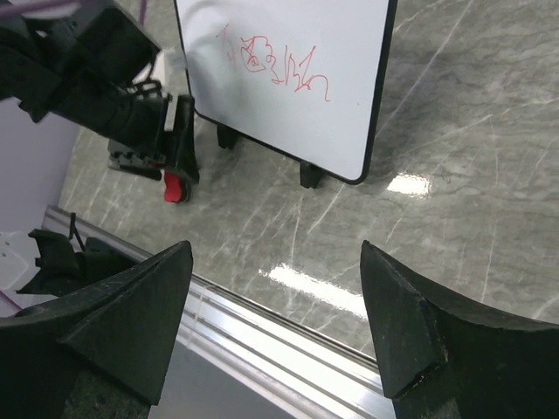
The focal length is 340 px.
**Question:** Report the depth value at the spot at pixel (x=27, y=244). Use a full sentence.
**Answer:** Along the camera's viewing axis, the spot at pixel (x=27, y=244) is 44.8 centimetres out.

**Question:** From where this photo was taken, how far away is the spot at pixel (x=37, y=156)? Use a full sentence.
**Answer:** The distance between the lens and the spot at pixel (x=37, y=156) is 70.7 centimetres.

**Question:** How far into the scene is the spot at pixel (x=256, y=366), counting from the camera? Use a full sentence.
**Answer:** Measured from the camera, the spot at pixel (x=256, y=366) is 42.1 centimetres away.

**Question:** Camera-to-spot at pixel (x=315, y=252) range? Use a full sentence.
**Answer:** Looking through the camera, the spot at pixel (x=315, y=252) is about 40.3 centimetres away.

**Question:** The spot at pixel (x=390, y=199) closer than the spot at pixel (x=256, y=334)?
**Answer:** yes

